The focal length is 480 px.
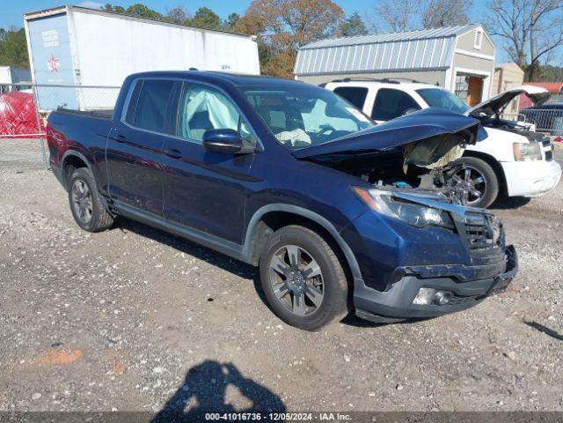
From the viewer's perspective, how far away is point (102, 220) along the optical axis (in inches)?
221

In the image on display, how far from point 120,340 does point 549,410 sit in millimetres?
2891

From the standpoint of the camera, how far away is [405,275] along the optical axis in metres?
3.02

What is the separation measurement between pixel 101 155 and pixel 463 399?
4.12 m

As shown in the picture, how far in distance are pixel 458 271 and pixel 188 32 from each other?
15.7 meters

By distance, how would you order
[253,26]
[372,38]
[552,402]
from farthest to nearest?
[253,26] > [372,38] > [552,402]

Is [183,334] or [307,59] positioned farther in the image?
[307,59]

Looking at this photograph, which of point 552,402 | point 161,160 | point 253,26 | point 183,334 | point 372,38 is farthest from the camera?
point 253,26

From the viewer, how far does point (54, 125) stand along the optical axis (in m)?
5.89

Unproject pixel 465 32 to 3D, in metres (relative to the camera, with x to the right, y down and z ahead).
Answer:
(7.04, -6.84, 18.28)

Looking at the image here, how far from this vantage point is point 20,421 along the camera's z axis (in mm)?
2709

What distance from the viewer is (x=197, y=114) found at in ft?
14.2

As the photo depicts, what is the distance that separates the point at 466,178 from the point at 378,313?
2602 millimetres

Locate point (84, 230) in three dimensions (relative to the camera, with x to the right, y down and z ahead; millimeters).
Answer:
(-2437, 234, 5934)

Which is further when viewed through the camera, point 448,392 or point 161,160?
point 161,160

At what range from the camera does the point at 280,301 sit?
3.74 meters

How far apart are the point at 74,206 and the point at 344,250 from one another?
405 cm

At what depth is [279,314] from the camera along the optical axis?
378 cm

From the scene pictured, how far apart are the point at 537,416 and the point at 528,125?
5630mm

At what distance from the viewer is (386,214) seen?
3055 millimetres

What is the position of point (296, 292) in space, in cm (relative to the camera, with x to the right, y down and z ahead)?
(11, 61, 360)

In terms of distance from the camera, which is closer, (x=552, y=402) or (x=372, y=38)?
(x=552, y=402)

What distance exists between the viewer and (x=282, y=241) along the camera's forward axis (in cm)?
359
